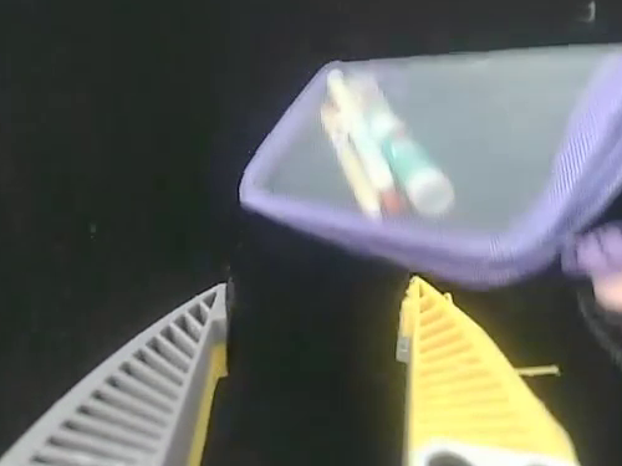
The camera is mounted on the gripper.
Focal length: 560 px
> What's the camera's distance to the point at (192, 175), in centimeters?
37.5 centimeters
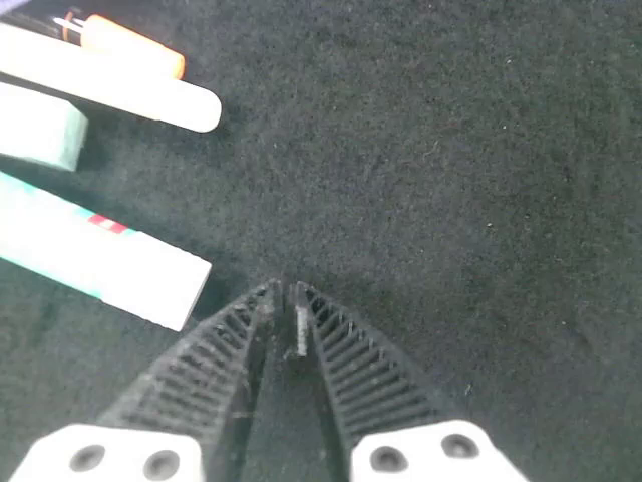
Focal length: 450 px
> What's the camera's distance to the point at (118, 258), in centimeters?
11.9 centimeters
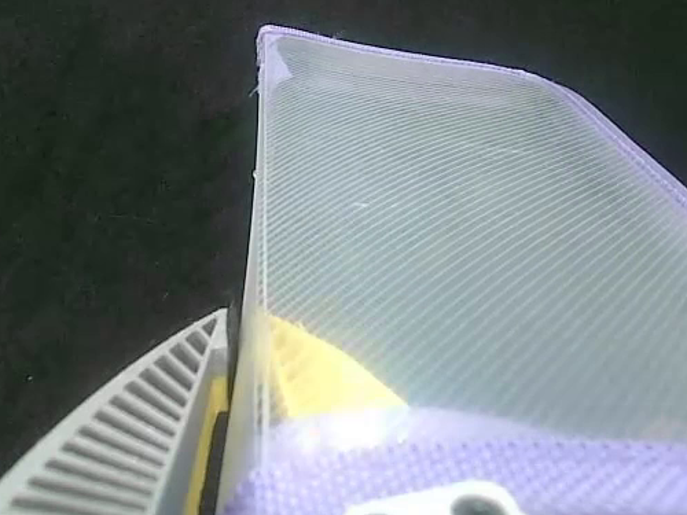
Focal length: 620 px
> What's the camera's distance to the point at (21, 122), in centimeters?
21.8 centimeters
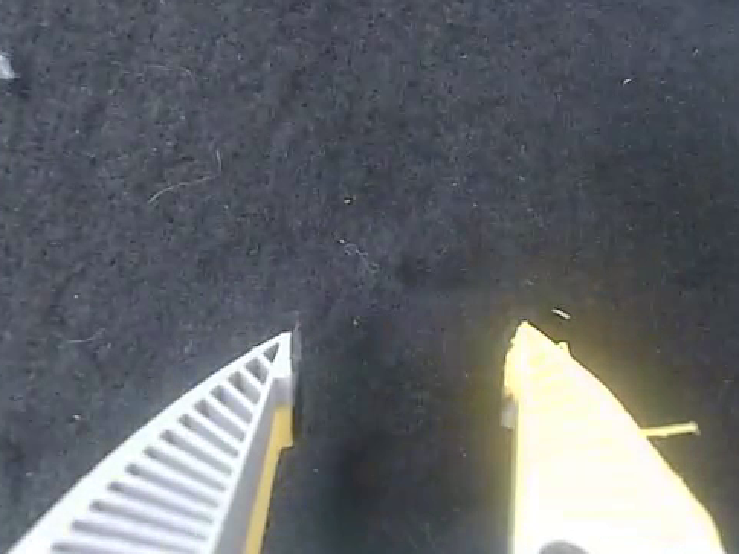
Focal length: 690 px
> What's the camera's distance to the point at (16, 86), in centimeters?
16.7 centimeters
